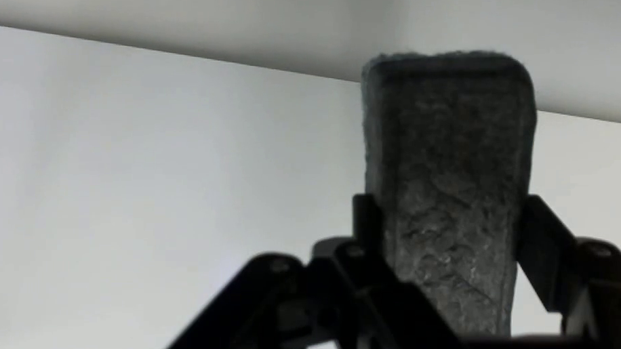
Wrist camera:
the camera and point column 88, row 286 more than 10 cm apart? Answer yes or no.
Yes.
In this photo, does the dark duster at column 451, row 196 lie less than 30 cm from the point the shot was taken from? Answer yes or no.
Yes.
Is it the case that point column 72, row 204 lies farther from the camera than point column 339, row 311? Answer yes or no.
Yes.
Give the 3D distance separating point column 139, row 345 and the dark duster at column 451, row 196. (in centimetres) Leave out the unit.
22.9
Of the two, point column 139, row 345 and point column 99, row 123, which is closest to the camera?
point column 139, row 345
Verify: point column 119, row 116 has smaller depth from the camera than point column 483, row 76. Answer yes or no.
No.
